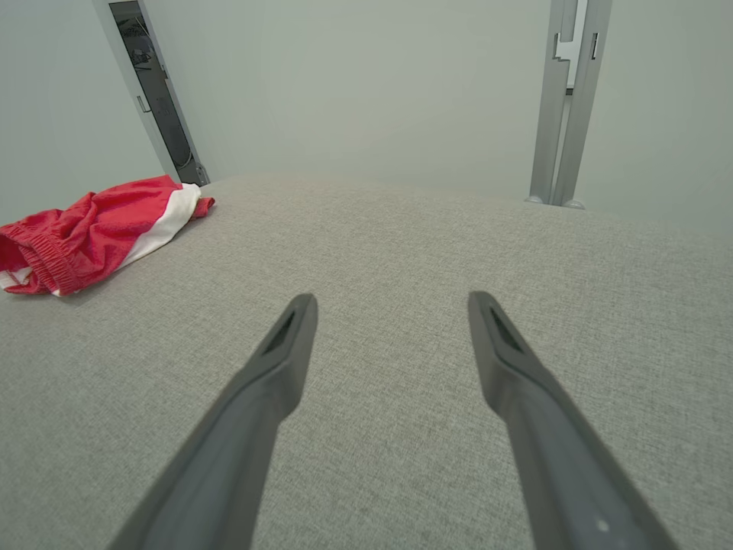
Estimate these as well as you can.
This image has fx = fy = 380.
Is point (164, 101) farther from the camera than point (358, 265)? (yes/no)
yes

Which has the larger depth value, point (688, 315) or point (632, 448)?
point (688, 315)

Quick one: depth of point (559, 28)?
544 mm

